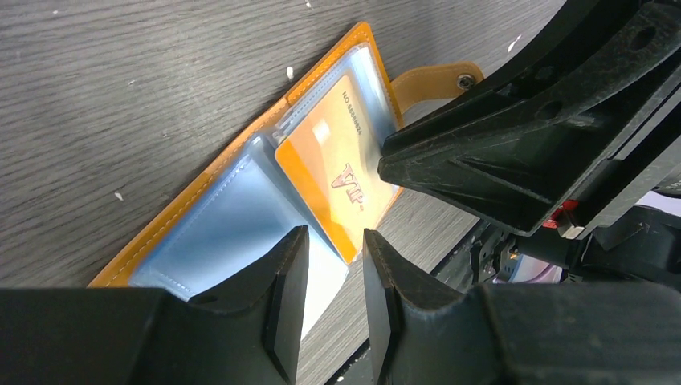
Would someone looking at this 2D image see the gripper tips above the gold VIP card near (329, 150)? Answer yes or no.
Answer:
no
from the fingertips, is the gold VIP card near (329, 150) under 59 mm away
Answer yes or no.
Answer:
yes
